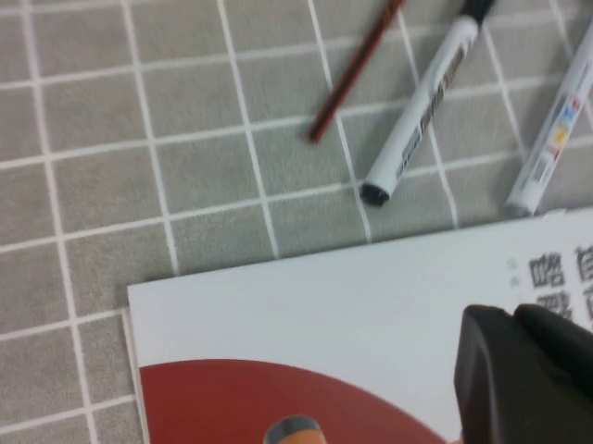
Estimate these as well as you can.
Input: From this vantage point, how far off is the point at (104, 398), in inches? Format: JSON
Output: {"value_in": 9.9}
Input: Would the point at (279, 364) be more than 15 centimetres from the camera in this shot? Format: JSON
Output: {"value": true}
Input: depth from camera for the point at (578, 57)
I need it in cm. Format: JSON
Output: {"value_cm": 31.7}
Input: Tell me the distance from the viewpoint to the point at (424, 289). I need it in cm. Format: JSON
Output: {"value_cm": 27.9}
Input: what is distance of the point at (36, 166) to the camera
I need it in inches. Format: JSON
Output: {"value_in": 10.5}
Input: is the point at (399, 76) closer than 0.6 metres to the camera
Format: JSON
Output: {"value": true}
